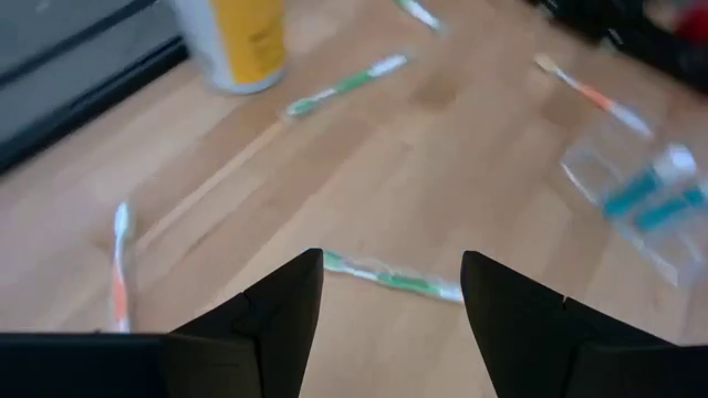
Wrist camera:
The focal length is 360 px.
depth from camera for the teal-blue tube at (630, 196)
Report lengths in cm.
38.7 cm

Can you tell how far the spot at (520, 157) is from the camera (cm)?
42.9 cm

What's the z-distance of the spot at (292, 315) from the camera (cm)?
7.5 cm

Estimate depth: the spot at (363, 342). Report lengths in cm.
31.8 cm

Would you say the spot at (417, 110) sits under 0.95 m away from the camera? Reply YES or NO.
YES

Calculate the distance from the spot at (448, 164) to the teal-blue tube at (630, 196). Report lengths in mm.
198 mm

